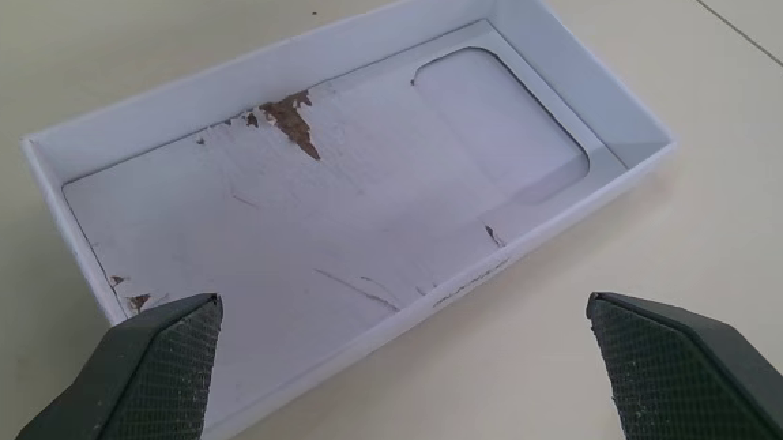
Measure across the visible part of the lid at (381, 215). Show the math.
Physical span: about 12.1 cm
Edges: (276, 43), (439, 310)
Span in pixels = sqrt((439 - 276)^2 + (310 - 43)^2) = 313 px
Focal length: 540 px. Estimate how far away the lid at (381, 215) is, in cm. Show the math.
Depth = focal length * physical span / span in pixels = 540 * 12.1 / 313 = 20.9 cm
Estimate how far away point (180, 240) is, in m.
0.193
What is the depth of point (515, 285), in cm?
20.5
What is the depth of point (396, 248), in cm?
20.5
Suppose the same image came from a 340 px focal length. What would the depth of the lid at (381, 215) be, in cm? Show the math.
Depth = focal length * physical span / span in pixels = 340 * 12.1 / 313 = 13.1 cm
